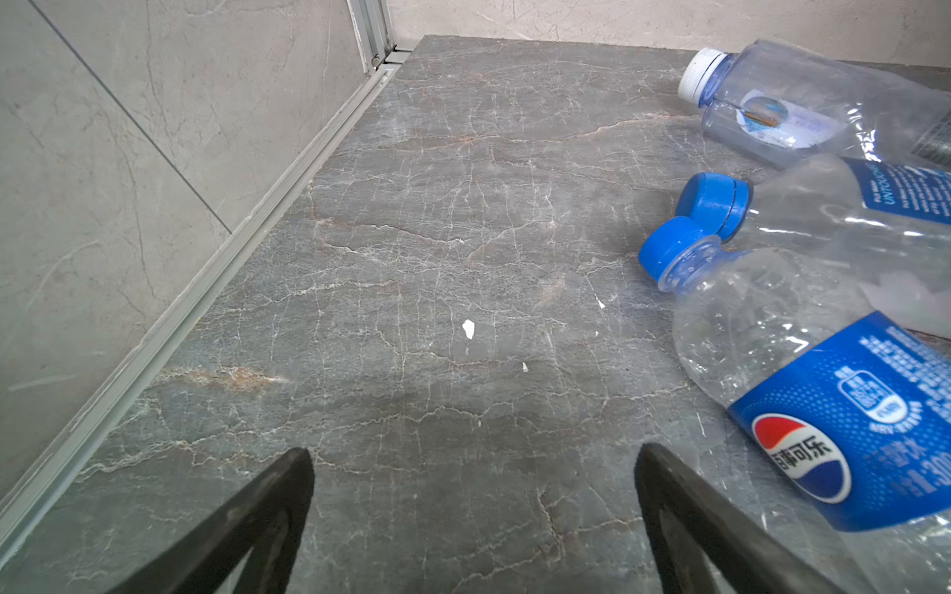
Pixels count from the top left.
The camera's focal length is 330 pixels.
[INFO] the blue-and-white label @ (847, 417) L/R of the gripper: right
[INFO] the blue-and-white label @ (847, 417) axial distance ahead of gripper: 1.2 cm
